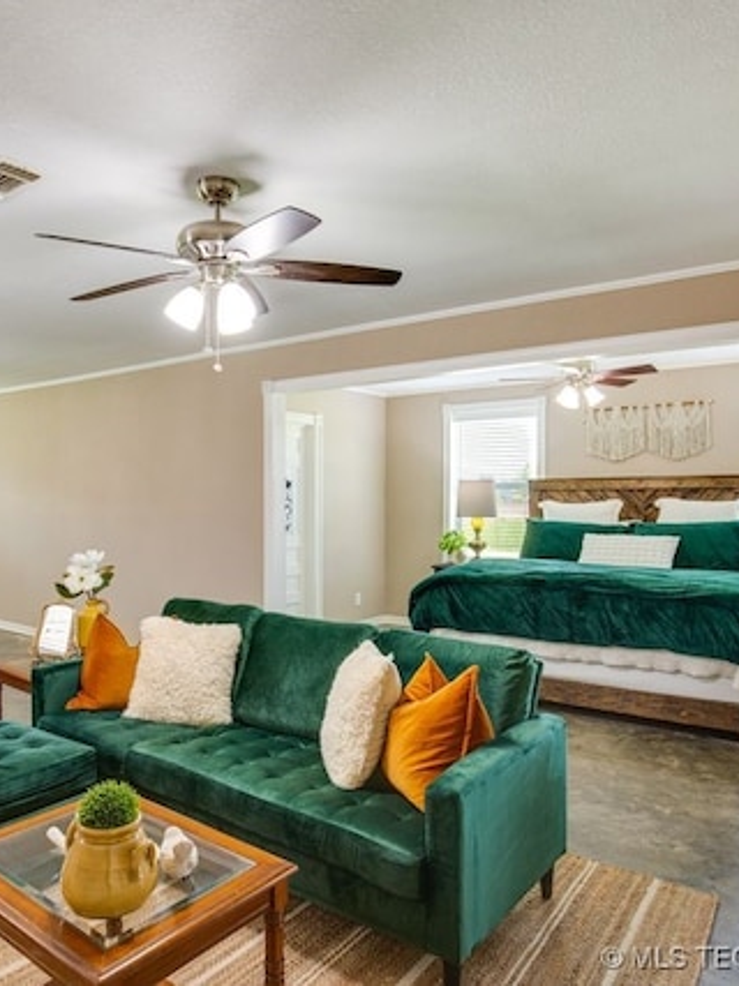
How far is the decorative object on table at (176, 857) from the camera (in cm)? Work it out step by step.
Edge pixels: (173, 825), (173, 882)
Actual size ≈ 13.5 cm
Size in the image = 882 - 825 = 57 px
Focal length ≈ 740 px
Distance from the camera = focal length · actual size / size in the image = 740 · 13.5 / 57 = 175.3 cm
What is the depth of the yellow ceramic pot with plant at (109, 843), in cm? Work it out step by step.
Edge pixels: (110, 779), (110, 924)
Actual size ≈ 30.7 cm
Size in the image = 924 - 779 = 145 px
Distance from the camera = focal length · actual size / size in the image = 740 · 30.7 / 145 = 156.7 cm
